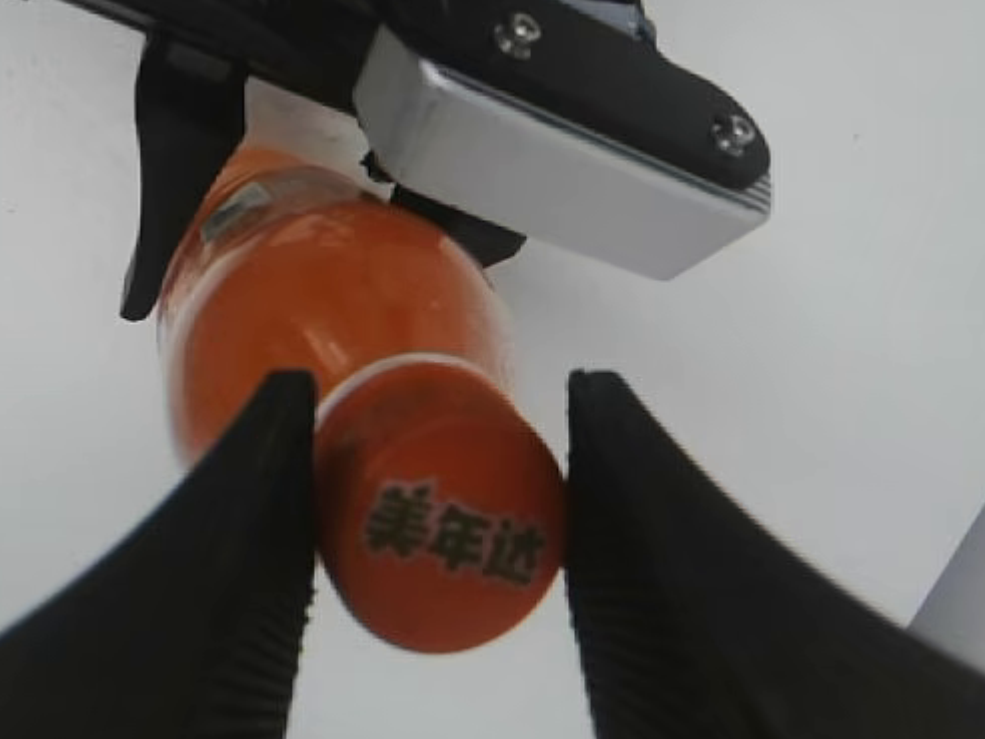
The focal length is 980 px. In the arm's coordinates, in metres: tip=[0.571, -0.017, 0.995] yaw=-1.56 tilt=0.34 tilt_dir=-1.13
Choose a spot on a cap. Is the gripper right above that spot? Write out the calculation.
Cap: at (441, 537)
Where the gripper would land: (446, 448)
Gap right in the picture ≈ -0.003 m
Gap up in the picture ≈ -0.007 m
Picture right, in the arm's axes = (cos(yaw), sin(yaw)) = (cos(-1.56), sin(-1.56)) = (0.011, -1.000)
Picture up, in the arm's axes = (-sin(yaw), cos(yaw)) = (1.000, 0.011)
Move = gap right · picture right + gap up · picture up = -0.003 · (0.011, -1.000) + (-0.007) · (1.000, 0.011) = (-0.007, 0.003) m
New position = tip + move = (0.571, -0.017) + (-0.007, 0.003) = (0.564, -0.014) m
Distance to move = √((-0.007)² + 0.003²) = 0.008 m
Lined up (within 0.02 m)? 0.008 < 0.02, so yes
